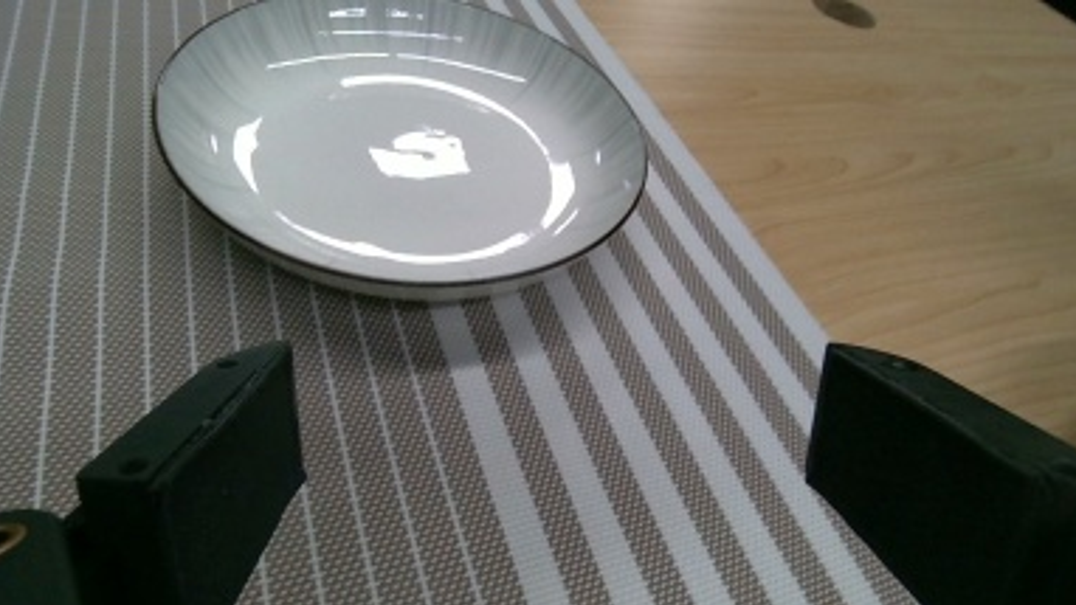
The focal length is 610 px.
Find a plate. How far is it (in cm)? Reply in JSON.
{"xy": [407, 147], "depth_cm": 26.1}
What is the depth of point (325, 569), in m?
0.156
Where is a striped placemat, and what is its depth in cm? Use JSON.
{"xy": [556, 516], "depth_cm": 17.6}
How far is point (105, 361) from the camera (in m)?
0.179
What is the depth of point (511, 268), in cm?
22.8
